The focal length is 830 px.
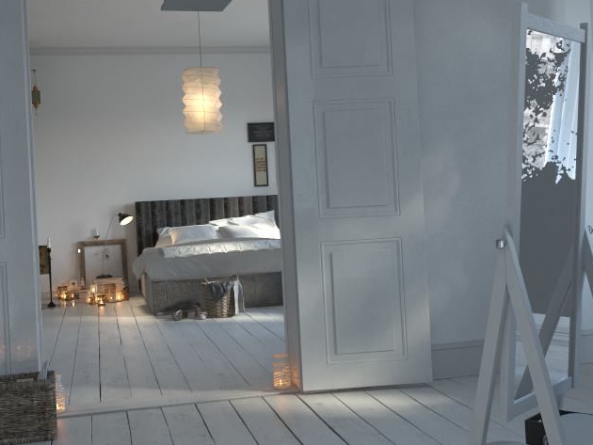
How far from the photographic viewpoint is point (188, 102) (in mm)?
6867

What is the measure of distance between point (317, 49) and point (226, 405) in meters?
1.84

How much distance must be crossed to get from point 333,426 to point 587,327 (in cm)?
183

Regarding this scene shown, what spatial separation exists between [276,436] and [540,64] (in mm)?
1983

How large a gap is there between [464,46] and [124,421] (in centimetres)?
261

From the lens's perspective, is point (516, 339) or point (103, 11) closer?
point (516, 339)

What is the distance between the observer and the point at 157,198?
381 inches

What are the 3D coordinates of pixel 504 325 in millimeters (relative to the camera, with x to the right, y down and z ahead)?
(565, 279, 2288)

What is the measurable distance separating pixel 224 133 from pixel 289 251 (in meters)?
5.64

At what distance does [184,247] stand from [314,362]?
12.0 feet

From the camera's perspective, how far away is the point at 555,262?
250cm

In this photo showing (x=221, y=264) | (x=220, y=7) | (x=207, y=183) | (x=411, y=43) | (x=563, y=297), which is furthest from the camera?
(x=207, y=183)

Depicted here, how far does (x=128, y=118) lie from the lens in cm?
957

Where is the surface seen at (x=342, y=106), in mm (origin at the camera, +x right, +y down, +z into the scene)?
(233, -592, 4242)

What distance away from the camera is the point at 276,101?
4.54 m

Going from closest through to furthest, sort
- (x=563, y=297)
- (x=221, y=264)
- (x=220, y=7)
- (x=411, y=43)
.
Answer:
(x=563, y=297) < (x=220, y=7) < (x=411, y=43) < (x=221, y=264)

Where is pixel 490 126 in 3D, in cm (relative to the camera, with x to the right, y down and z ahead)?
(106, -53, 455)

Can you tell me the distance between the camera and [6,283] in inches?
154

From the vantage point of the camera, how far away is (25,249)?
3.92 m

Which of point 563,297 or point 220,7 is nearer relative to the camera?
point 563,297

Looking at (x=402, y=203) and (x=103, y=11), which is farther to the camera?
(x=103, y=11)

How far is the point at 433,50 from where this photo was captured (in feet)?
14.7

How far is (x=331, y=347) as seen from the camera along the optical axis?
4269 mm
